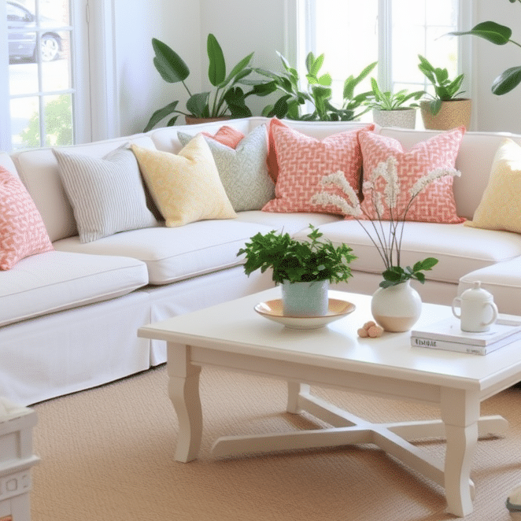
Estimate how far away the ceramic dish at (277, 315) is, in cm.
387.9
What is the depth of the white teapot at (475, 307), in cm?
369.5
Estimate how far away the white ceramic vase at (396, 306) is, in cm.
384.2
